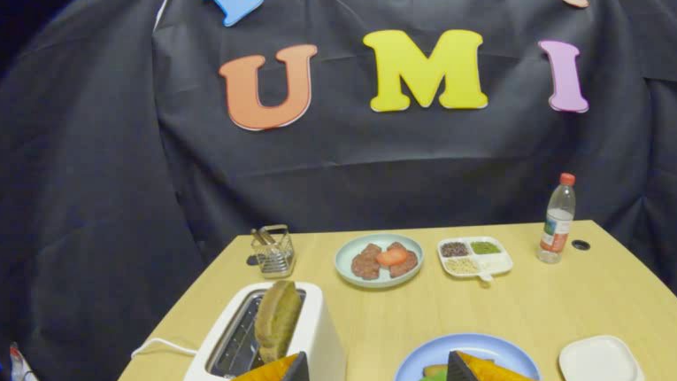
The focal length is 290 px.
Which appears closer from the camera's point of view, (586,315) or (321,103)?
(586,315)

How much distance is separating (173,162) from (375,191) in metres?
0.719

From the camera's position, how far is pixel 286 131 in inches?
34.20

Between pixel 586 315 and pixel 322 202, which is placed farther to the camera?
pixel 322 202

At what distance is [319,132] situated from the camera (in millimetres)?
864

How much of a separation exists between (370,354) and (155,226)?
837mm

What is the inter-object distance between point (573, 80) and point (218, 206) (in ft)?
4.315

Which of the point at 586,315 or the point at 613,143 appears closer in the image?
the point at 586,315

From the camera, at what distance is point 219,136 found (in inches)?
34.50

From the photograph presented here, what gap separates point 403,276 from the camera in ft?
1.739

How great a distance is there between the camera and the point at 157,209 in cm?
84.0

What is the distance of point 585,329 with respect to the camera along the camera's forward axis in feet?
0.967

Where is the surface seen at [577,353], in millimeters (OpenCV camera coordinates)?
(361, 276, 245)

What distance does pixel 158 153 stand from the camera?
84.8cm

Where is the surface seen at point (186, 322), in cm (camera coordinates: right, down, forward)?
(-33.1, 28.7, 46.5)

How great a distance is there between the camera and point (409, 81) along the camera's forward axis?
79.1 centimetres

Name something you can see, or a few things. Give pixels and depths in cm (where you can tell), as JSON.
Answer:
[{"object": "white toaster", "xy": [324, 352], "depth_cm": 26.0}, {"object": "white cord", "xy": [181, 349]}, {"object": "wooden table", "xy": [608, 288], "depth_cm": 36.1}, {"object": "small white square tray", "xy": [600, 366], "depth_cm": 20.1}, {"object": "plastic bottle", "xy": [557, 219], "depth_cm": 48.2}, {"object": "blue plate", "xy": [478, 343], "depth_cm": 33.0}]

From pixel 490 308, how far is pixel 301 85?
2.766ft
